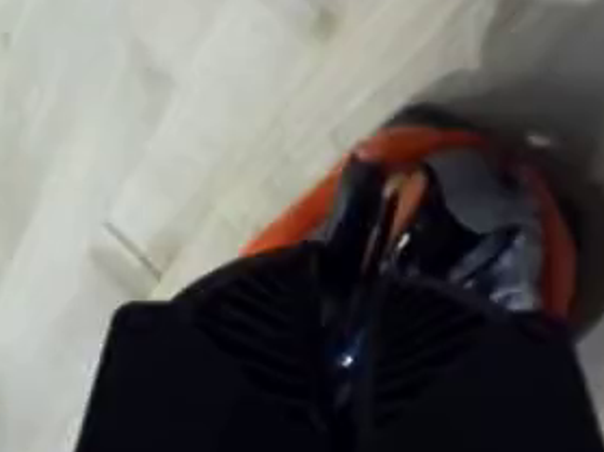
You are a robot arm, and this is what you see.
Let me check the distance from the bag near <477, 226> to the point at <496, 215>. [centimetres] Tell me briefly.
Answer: As the crow flies, the bag near <477, 226> to the point at <496, 215> is 0.7 centimetres.
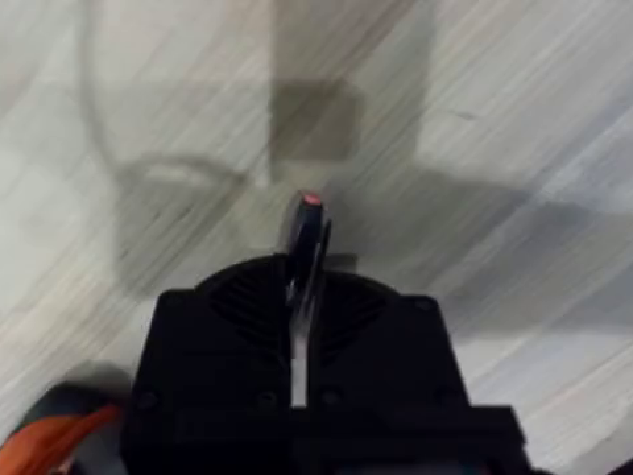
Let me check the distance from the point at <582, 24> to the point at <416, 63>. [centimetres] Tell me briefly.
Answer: As the crow flies, the point at <582, 24> to the point at <416, 63> is 6.1 centimetres.
